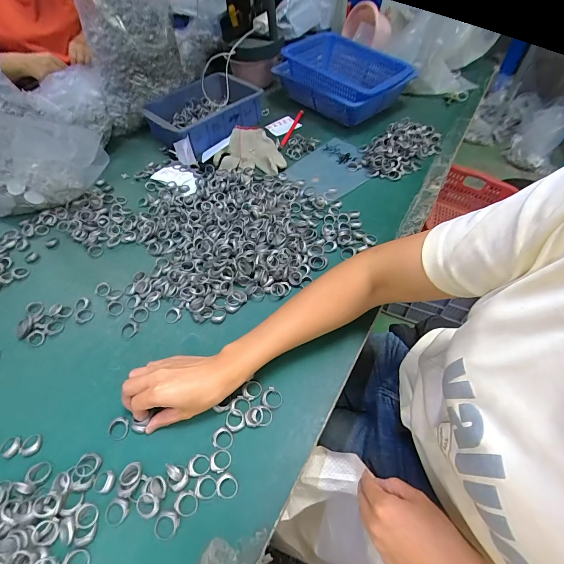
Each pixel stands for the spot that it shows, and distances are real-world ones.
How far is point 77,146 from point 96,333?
0.344 metres

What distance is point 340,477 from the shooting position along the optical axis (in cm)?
41.2

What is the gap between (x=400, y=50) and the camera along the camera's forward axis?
0.831m

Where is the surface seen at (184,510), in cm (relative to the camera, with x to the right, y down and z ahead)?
(-9.8, 23.0, 32.7)

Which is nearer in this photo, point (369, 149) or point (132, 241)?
point (132, 241)

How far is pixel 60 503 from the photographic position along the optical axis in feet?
1.090

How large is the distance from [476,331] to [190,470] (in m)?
0.314

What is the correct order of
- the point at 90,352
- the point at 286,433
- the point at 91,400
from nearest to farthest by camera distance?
the point at 286,433, the point at 91,400, the point at 90,352

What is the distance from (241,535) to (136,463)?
0.434 feet

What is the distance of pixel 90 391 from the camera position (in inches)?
16.09

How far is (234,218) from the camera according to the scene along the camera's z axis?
576 millimetres

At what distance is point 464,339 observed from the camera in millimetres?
277

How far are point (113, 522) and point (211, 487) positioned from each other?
100mm

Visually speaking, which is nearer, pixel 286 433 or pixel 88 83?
pixel 286 433

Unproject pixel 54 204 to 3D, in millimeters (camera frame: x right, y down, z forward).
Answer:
(-445, -152, 632)

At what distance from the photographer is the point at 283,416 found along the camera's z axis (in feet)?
1.229

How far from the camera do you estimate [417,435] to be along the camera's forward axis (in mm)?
392

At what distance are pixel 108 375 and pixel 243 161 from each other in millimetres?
481

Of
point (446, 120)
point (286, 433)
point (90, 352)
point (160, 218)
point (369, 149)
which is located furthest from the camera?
point (446, 120)

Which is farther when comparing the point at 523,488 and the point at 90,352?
the point at 90,352

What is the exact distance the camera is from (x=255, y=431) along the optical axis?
36.8 centimetres

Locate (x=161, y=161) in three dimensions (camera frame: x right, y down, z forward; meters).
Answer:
(-0.274, -0.274, 0.735)

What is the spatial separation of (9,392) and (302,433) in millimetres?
375
